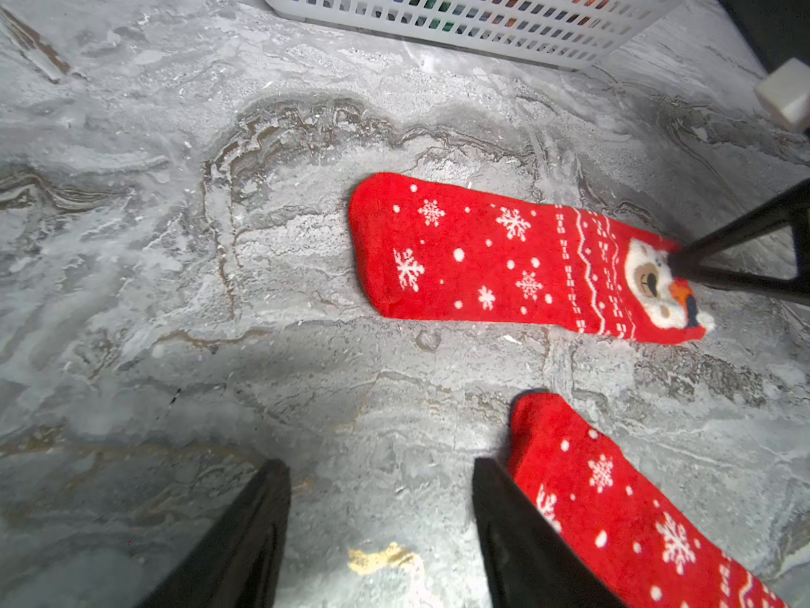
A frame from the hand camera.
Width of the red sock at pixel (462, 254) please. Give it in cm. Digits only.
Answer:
7.9
